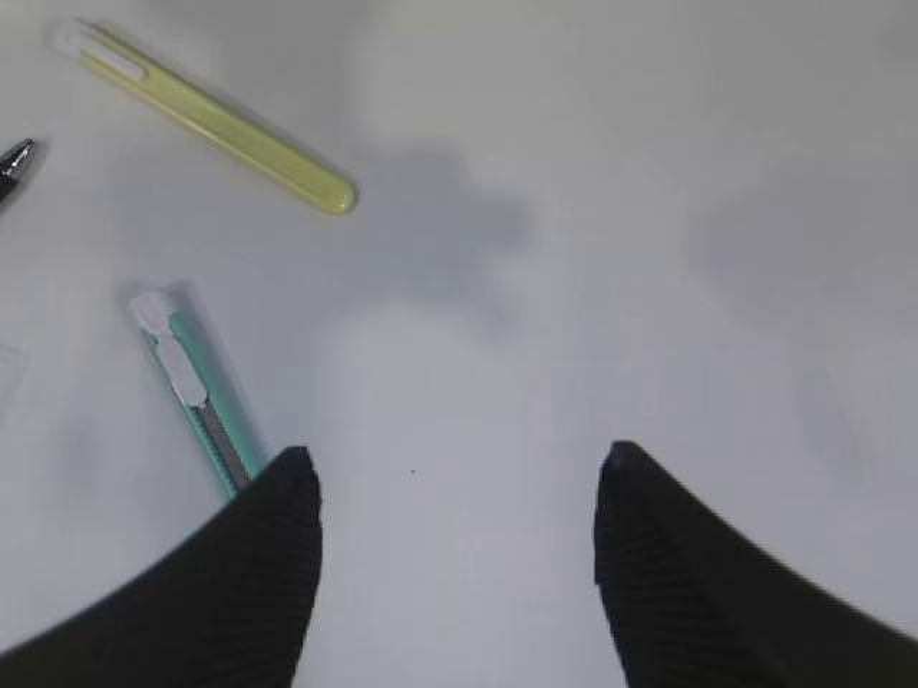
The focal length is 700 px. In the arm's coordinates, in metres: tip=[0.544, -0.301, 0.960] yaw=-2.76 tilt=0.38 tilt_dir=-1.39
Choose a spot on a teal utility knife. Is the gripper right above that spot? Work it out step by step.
Teal utility knife: pixel (192, 379)
Going straight down, the gripper lands at: (414, 354)
Gap right in the picture ≈ -0.086 m
Gap up in the picture ≈ -0.008 m
Picture right, in the arm's axes = (cos(yaw), sin(yaw)) = (cos(-2.76), sin(-2.76)) = (-0.928, -0.372)
Picture up, in the arm's axes = (-sin(yaw), cos(yaw)) = (0.372, -0.928)
Move = gap right × picture right + gap up × picture up = -0.086 × (-0.928, -0.372) + (-0.008) × (0.372, -0.928) = (0.077, 0.039) m
New position = tip + move = (0.544, -0.301) + (0.077, 0.039) = (0.621, -0.262) m
Length of the move = √(0.077² + 0.039²) = 0.086 m
Lined up (within 0.02 m)? 0.086 ≥ 0.02, so no
